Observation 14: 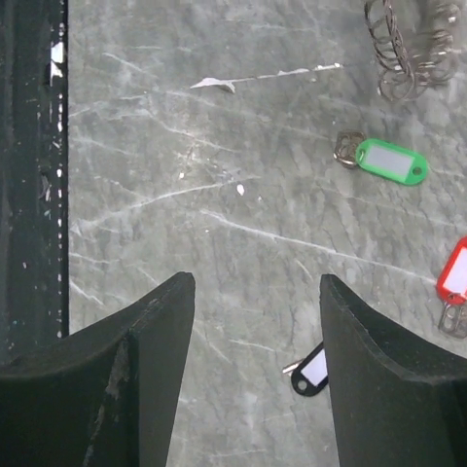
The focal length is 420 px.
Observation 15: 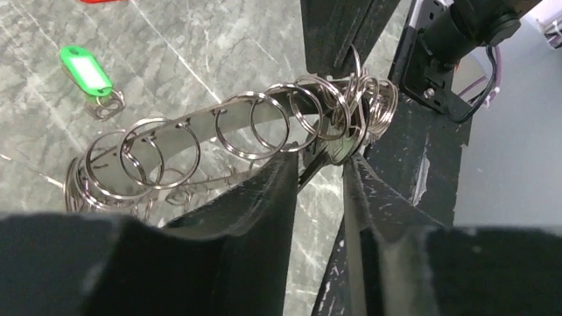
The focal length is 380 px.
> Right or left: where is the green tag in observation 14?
right
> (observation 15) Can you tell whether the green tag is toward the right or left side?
left
